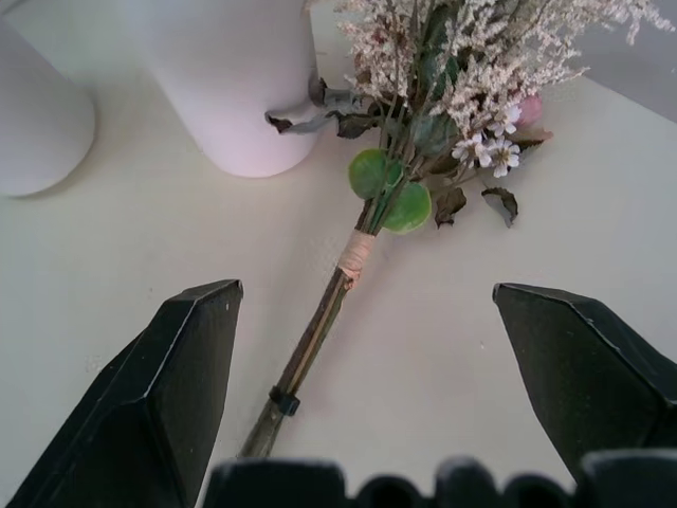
Between the spot at pixel (294, 387) and the spot at pixel (496, 97), how far is it (metres)? Roughly is fine. Reply in plain English.
About 0.16 metres, straight-line.

Between the spot at pixel (618, 326) and the spot at pixel (233, 186), how far is it (metres)? Roughly is fine. Reply in plain English.
About 0.21 metres, straight-line.

Between the spot at pixel (322, 334) and the spot at pixel (322, 238), how far is it (metres)? Roughly is fine. Reply in plain English.
About 0.06 metres, straight-line.

Figure out whether the spot at pixel (248, 64) or the spot at pixel (322, 238) is nearer the camera. Reply in plain English.
The spot at pixel (248, 64) is closer to the camera.

Given the spot at pixel (233, 186) and the spot at pixel (618, 326), return the one closer to the camera. Reply in plain English.
The spot at pixel (618, 326), it seems.

Report the depth value at the spot at pixel (322, 334). [metres] Roughly is fine. Reply in plain English.
About 0.19 metres.

How far away from the viewer does the spot at pixel (294, 387) sit (metres)? Roughly is fine. Reply in plain English.
Depth: 0.19 metres.

Estimate the distance from the camera to the spot at pixel (496, 97). [metres] Roughly is fine. Reply in plain English.
Depth: 0.19 metres.

